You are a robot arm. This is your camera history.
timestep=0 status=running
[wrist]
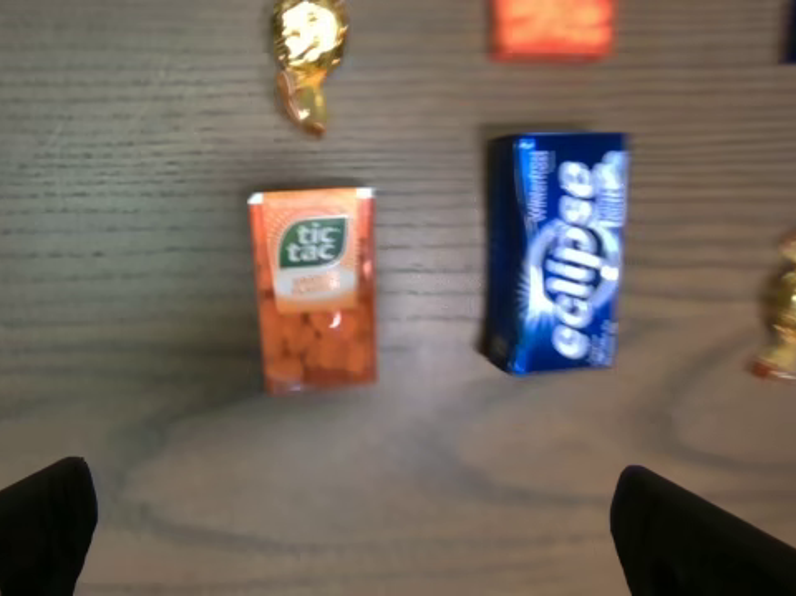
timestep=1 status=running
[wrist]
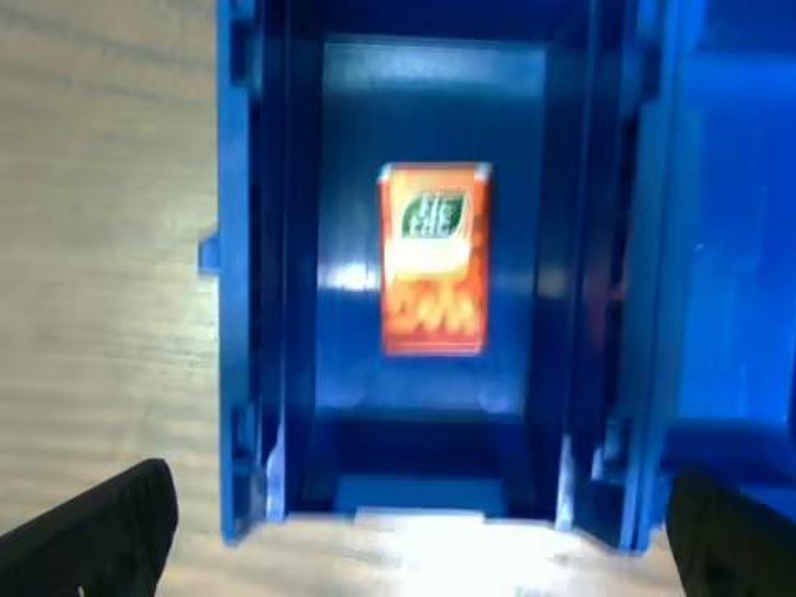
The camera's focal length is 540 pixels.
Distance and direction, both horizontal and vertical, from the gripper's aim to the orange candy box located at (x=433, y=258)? 0.2 centimetres to the right; 1.0 centimetres up
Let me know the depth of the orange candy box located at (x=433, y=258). 17.2 centimetres
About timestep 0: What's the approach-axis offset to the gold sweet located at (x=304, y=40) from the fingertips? 10.5 centimetres
